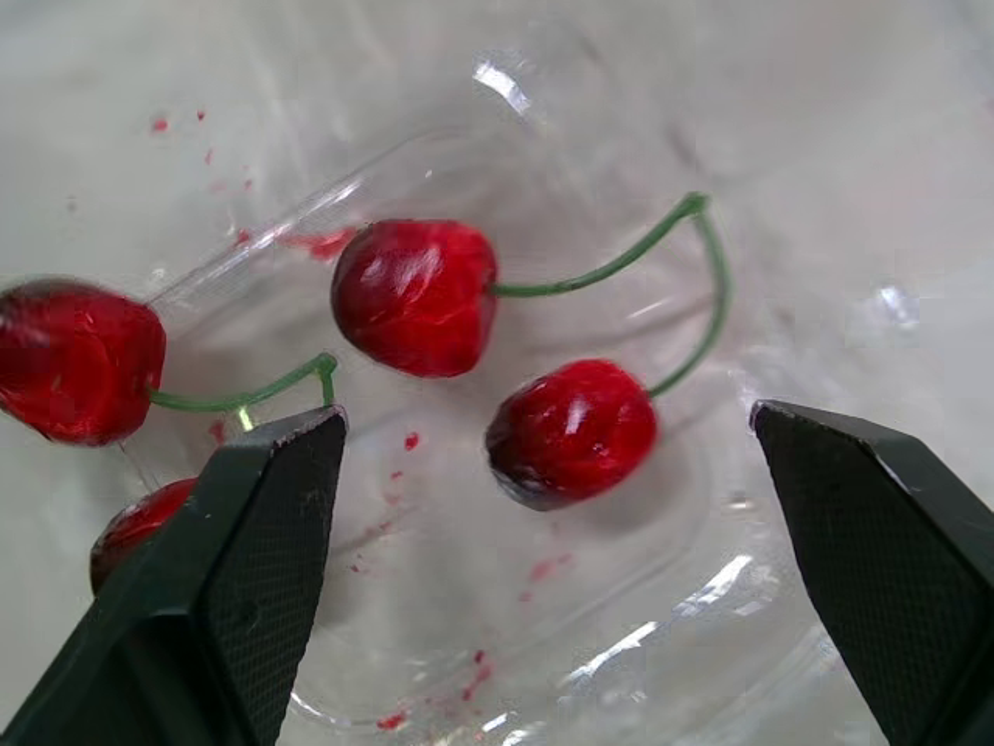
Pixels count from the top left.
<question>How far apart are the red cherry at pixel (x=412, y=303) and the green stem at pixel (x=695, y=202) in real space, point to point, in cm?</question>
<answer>6.1 centimetres</answer>
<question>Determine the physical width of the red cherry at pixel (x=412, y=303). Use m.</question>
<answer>0.029 metres</answer>
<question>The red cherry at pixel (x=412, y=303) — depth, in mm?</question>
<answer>106 millimetres</answer>
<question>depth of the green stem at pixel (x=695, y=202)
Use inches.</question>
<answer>4.8 inches</answer>
